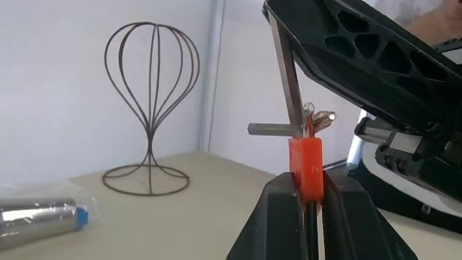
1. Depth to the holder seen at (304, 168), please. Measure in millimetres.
91 mm.
